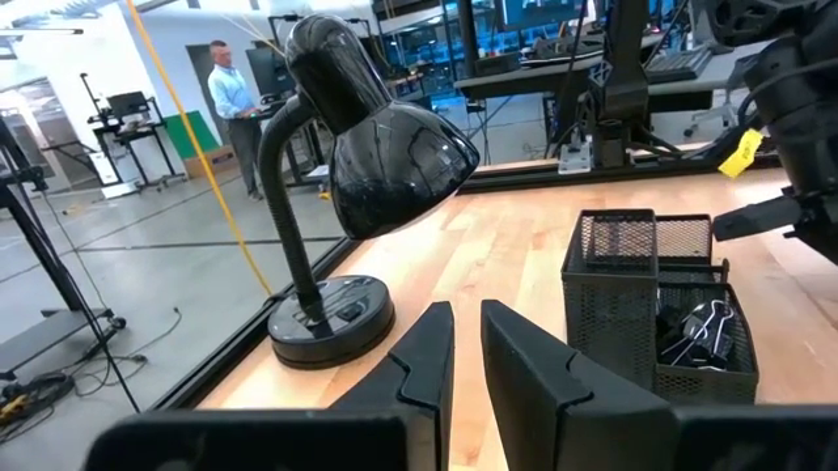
The black desk lamp at 343,144 lies at roughly 320 mm from the camera.
In the wrist camera frame, the gripper points at the black desk lamp at 343,144 by going up.
The lateral correction needed for the black desk lamp at 343,144 is to the left.
